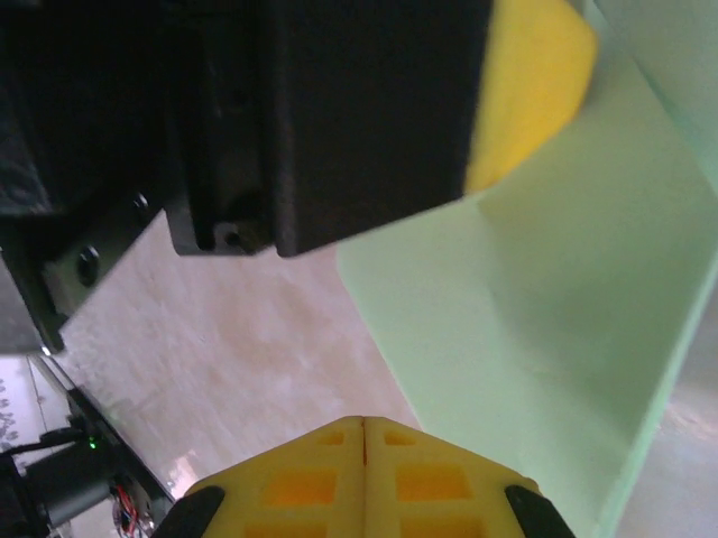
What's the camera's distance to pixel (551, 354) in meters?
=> It's roughly 0.113 m from the lens.
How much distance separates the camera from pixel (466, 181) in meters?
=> It's roughly 0.075 m from the lens.
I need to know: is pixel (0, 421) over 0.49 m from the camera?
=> yes
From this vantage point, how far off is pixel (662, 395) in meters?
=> The camera is 0.099 m from pixel (662, 395).
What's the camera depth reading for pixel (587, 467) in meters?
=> The camera is 0.115 m from pixel (587, 467).
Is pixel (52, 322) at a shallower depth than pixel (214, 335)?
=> yes
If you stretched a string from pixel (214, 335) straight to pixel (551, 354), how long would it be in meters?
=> Best guess: 0.174 m.
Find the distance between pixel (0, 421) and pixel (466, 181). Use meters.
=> Roughly 0.803 m in a straight line.
